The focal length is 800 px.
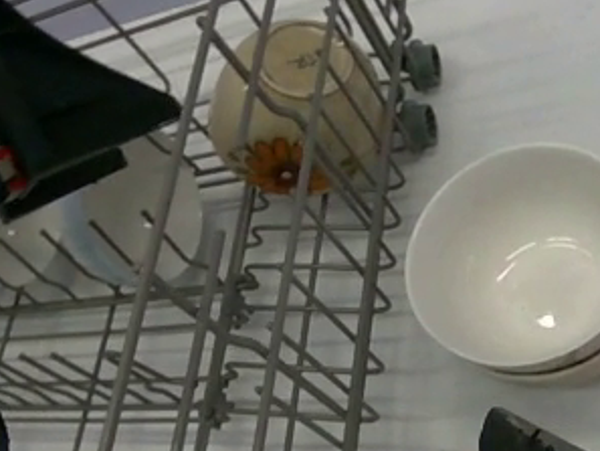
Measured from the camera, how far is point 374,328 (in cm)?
50.9

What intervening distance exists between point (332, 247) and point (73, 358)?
21.6cm

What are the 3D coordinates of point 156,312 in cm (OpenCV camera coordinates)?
(-10.6, 6.4, 57.8)

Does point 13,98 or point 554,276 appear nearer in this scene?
point 13,98

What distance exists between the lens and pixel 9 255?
0.591 meters

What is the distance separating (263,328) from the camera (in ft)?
1.729

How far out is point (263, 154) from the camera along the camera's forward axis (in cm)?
49.0

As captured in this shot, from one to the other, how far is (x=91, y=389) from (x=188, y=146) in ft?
0.701

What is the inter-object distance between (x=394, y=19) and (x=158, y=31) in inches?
11.51

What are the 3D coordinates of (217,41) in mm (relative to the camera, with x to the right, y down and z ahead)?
(-36, -77, 345)

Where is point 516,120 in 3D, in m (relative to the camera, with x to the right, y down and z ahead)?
(0.141, -0.067, 0.538)

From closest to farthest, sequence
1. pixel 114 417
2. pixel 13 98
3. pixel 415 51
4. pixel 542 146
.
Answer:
pixel 114 417 → pixel 13 98 → pixel 542 146 → pixel 415 51

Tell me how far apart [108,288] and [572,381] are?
1.151ft

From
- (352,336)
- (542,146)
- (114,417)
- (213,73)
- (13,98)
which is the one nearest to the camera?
(114,417)

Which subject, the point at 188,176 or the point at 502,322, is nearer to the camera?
the point at 502,322

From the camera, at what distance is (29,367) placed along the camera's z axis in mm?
609

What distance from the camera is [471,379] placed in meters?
0.462

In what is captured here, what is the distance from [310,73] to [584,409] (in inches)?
9.54

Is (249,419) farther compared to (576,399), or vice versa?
(249,419)

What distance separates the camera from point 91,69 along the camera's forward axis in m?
0.363

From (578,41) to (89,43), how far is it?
46.6 cm

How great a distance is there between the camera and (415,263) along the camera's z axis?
415 millimetres

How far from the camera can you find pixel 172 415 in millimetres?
532
